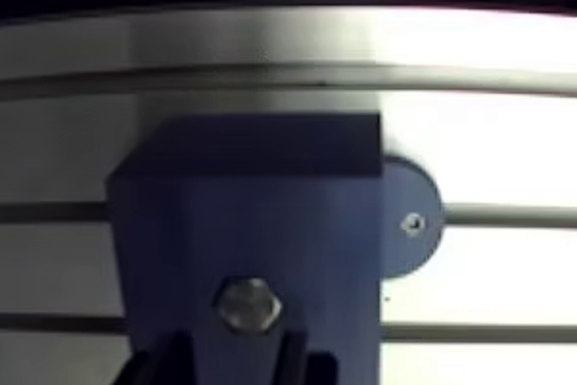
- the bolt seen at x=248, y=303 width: 18 mm.
